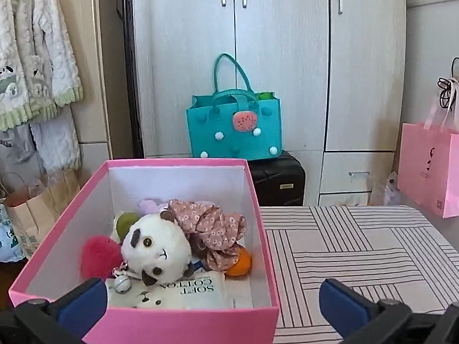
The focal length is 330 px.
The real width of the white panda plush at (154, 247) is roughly 6.7 cm.
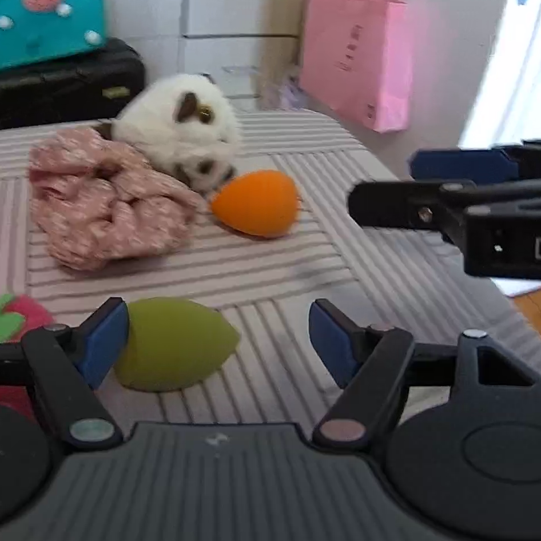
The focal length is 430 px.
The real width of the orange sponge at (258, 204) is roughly 5.2 cm.
